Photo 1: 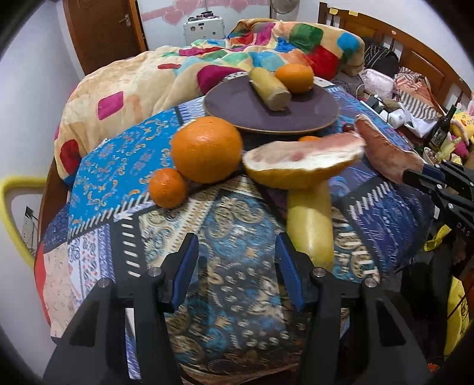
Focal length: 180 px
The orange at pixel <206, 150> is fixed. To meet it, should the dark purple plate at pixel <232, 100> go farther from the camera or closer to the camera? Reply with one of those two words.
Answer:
Closer.
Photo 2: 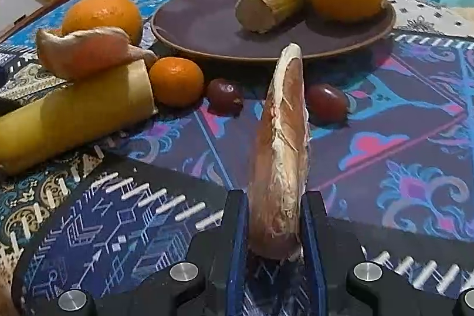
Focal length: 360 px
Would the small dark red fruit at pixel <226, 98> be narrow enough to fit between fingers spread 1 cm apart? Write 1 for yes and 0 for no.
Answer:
0
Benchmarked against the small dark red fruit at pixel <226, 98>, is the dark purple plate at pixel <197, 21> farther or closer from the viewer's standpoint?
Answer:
Farther.
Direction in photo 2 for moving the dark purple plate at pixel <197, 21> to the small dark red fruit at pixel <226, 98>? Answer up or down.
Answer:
Down.
